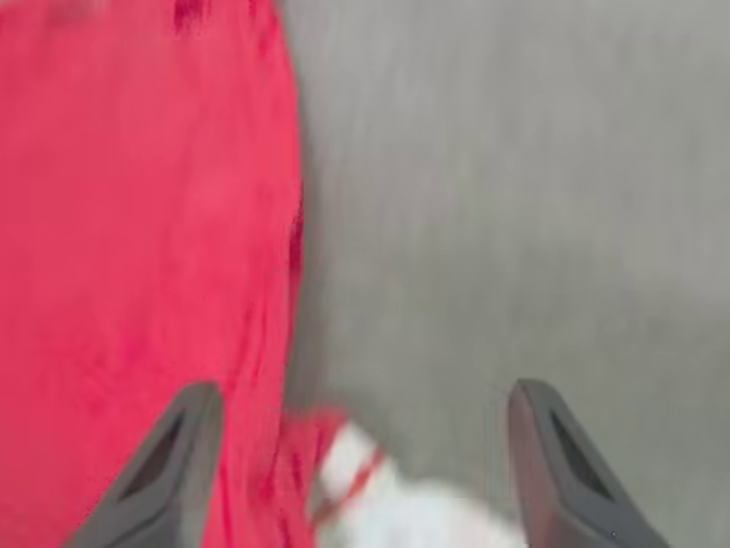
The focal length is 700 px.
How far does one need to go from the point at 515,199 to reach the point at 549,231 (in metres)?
0.015

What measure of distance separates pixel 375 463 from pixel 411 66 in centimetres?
13.3

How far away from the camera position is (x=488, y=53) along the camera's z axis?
24.2 cm

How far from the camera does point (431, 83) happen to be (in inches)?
9.45

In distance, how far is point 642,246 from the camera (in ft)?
0.724

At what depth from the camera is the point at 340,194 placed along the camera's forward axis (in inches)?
9.16

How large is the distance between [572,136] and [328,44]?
90mm

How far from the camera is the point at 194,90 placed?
0.243 m

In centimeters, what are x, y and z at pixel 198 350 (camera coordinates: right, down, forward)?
(-5.2, 2.4, 21.6)

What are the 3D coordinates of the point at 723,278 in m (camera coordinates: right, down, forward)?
(0.110, 0.002, 0.217)

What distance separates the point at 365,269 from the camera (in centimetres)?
22.6

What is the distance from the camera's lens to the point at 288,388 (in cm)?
22.0

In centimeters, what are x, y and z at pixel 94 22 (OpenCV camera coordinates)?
(-9.8, -9.1, 25.0)

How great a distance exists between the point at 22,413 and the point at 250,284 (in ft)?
0.270

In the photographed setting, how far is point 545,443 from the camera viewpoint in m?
0.093

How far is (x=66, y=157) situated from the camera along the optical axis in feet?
0.793

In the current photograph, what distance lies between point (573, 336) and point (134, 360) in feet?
0.446

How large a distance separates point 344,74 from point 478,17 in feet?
0.167
